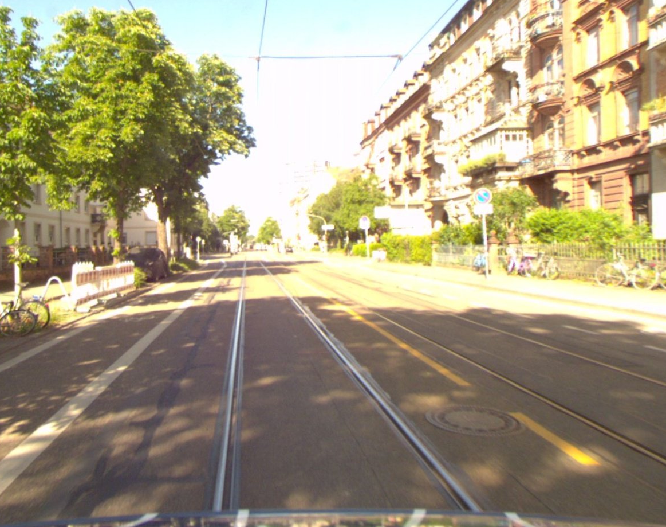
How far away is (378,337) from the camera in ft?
30.0

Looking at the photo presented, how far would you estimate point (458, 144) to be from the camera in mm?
43495

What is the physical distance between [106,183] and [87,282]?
17.2 feet

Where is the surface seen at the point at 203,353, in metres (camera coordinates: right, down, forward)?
(-2.11, 1.42, 8.05)

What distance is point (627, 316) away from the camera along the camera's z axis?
40.5 ft

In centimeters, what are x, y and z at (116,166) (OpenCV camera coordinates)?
(-900, -398, 2008)

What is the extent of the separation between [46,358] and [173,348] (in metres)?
2.09

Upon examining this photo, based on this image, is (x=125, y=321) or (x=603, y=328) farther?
(x=125, y=321)

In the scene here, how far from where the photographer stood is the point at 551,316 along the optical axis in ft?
38.9

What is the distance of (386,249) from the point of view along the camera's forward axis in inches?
1662

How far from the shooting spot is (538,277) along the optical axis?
68.2 ft

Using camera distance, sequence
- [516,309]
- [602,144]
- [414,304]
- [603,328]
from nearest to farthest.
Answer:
[603,328] < [516,309] < [414,304] < [602,144]

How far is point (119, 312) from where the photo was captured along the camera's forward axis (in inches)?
550

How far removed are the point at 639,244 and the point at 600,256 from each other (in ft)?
9.56

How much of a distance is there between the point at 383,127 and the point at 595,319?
55210 mm

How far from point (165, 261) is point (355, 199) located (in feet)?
117

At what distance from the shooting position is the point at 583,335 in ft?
31.2

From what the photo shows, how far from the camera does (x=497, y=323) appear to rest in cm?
1075

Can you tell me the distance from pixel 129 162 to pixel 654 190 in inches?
857

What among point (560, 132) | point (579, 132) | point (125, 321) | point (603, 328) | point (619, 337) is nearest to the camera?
point (619, 337)

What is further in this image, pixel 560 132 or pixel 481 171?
pixel 481 171

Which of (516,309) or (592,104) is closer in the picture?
(516,309)

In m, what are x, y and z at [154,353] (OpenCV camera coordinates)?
(-2.92, 1.45, 8.06)
